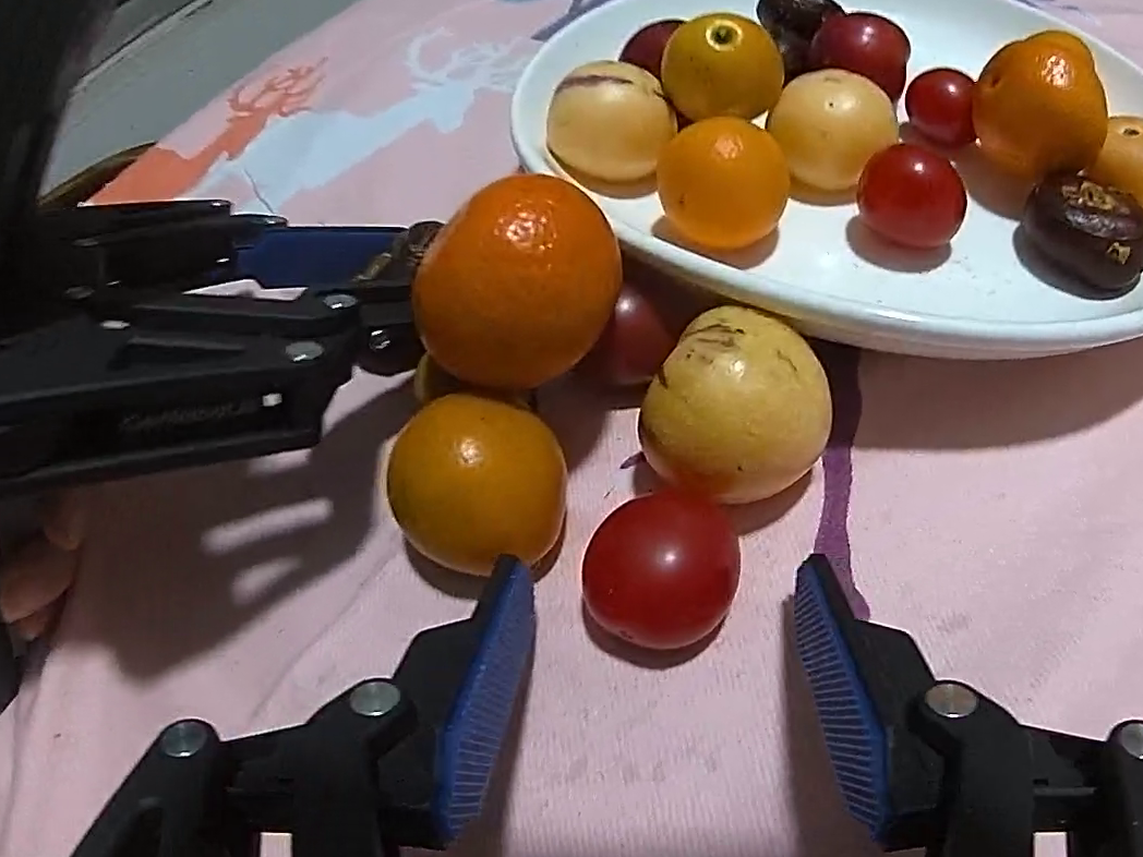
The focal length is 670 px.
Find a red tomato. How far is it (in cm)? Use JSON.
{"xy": [664, 562], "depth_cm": 11.7}
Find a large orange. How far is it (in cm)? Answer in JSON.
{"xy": [519, 281], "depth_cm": 12.0}
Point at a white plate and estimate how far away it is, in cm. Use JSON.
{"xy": [979, 301], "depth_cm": 16.8}
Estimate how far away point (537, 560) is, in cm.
13.8
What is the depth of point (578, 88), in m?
0.183
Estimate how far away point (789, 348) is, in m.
0.131
